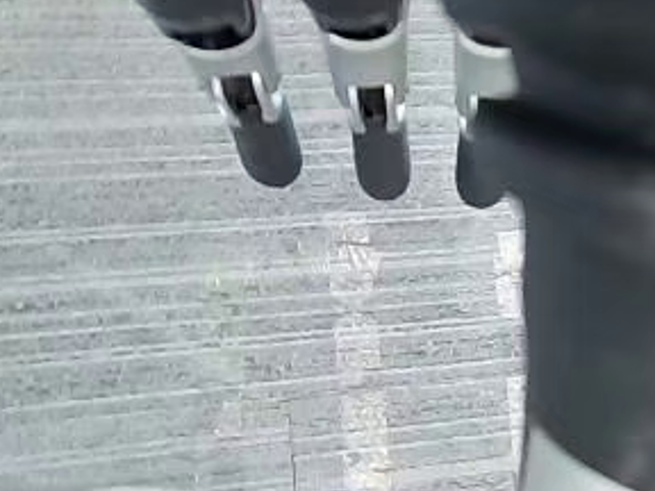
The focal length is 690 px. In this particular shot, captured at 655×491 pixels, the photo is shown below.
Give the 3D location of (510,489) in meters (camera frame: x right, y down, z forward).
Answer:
(0.173, 0.234, 0.628)

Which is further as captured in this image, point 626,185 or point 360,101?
point 360,101

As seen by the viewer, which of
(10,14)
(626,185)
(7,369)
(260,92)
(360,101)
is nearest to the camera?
(626,185)

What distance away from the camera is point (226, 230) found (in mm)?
720

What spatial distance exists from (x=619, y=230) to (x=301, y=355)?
64.7 centimetres

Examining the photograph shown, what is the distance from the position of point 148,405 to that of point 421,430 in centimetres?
25.0

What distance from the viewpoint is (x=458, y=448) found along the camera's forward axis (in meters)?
0.644

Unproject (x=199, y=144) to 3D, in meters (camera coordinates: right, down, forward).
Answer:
(-0.124, -0.101, 0.747)

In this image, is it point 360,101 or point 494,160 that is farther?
point 360,101

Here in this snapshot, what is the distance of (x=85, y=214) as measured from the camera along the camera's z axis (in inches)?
28.63

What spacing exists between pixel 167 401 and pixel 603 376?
65.8 centimetres

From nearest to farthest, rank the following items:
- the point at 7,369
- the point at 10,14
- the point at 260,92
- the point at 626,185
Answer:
the point at 626,185, the point at 260,92, the point at 7,369, the point at 10,14

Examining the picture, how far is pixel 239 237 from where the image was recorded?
71.8cm

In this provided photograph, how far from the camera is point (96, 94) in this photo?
76.4cm

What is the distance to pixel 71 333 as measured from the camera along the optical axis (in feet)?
2.280

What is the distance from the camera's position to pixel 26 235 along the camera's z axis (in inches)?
28.46

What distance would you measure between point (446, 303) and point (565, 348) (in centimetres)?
64.5

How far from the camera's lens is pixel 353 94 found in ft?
0.524

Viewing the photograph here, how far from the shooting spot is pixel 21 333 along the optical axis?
696 millimetres

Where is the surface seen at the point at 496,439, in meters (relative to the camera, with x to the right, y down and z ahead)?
(0.163, 0.189, 0.642)

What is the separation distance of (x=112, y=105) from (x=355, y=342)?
13.41 inches

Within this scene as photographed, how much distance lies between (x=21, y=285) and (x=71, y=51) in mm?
243
